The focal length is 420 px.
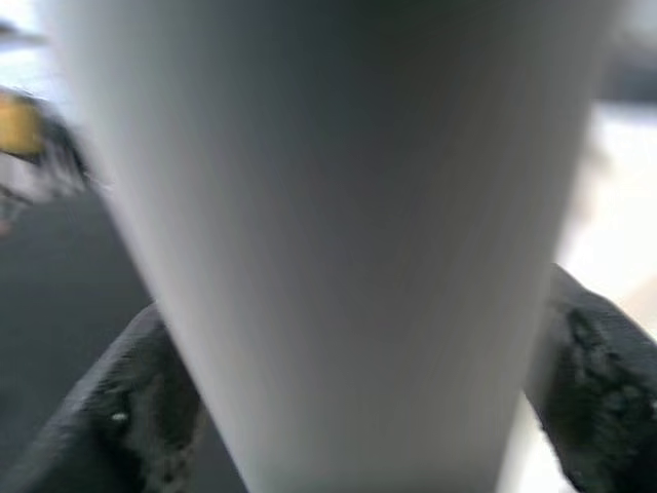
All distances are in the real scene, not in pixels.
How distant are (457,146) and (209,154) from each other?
0.02 meters

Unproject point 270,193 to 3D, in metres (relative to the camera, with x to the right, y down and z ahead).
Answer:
(-0.006, -0.005, 0.041)

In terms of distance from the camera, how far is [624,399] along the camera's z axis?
0.189 feet

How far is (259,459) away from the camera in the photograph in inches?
2.50

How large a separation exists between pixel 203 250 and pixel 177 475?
0.04 metres

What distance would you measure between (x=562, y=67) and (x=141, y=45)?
0.124 ft

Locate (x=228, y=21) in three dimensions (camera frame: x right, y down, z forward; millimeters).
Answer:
(-9, -19, 34)

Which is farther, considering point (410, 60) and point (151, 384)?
point (151, 384)

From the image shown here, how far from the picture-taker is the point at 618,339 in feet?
0.20

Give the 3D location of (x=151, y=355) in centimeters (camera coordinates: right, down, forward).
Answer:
(-2.7, 1.6, 6.1)

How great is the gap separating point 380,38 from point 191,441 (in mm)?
68

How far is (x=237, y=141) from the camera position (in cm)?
3.9

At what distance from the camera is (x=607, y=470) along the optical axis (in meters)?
0.06

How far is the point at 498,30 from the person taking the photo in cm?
3.4

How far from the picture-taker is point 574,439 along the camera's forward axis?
0.07m

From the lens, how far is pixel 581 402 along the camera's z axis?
6.3cm

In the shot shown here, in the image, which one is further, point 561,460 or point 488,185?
point 561,460

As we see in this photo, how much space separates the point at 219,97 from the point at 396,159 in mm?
17

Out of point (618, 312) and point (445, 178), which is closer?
point (445, 178)

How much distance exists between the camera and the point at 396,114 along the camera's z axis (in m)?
0.04
